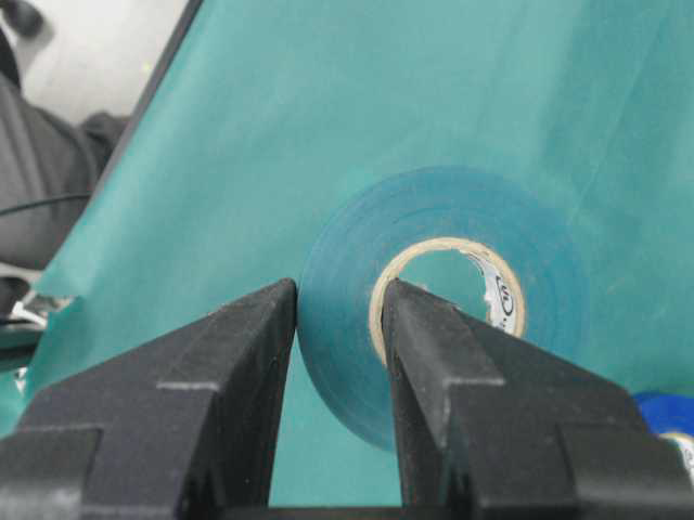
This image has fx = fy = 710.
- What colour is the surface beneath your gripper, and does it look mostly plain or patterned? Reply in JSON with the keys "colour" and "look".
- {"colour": "green", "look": "plain"}
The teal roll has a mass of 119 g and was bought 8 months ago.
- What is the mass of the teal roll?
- 119 g
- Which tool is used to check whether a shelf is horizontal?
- A spirit level
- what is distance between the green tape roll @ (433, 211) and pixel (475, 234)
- Best guess: 0.4 in.
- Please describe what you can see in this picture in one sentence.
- Two black gripper fingers are at a teal roll of tape on a green surface, with part of a blue roll at the lower right and some dark grey fabric off to the left.
